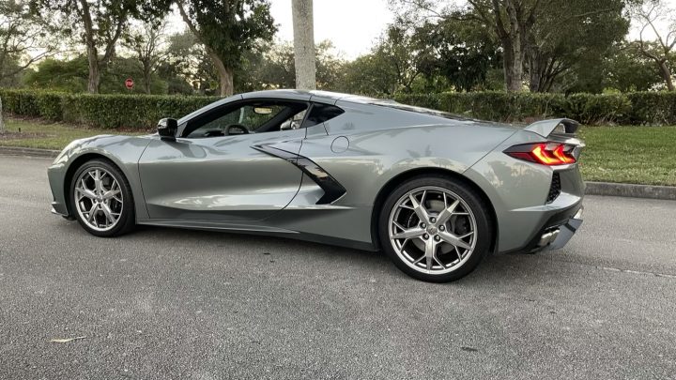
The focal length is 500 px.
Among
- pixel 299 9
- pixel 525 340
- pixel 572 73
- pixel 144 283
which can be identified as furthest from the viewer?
pixel 572 73

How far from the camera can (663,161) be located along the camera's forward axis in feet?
29.2

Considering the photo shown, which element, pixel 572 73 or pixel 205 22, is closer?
pixel 205 22

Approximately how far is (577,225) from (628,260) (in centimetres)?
82

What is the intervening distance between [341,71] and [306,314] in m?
54.4

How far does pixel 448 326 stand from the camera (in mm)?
2762

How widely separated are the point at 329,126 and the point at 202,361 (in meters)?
1.97

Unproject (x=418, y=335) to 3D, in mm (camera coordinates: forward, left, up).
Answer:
(2654, -425, -771)

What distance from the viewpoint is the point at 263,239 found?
4.46 m

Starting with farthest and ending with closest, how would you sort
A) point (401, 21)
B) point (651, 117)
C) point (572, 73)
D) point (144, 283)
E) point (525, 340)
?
point (572, 73)
point (401, 21)
point (651, 117)
point (144, 283)
point (525, 340)

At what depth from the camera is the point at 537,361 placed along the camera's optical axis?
7.84 feet

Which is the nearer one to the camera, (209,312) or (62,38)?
(209,312)

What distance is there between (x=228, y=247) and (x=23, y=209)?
9.53 feet

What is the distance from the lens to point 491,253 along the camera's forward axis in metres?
3.57

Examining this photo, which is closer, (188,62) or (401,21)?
(401,21)

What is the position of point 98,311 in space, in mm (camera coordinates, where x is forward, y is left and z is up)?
(2900, 1389, -701)

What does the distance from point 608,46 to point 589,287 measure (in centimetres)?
3401

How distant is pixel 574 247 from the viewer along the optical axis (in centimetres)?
434

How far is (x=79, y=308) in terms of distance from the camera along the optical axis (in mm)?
2934

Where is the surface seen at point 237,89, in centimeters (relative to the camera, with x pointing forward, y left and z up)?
(4034, 813, 809)

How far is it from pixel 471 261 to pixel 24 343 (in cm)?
259

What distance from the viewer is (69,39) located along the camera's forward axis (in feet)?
128

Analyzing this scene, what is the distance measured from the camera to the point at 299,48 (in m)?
10.3
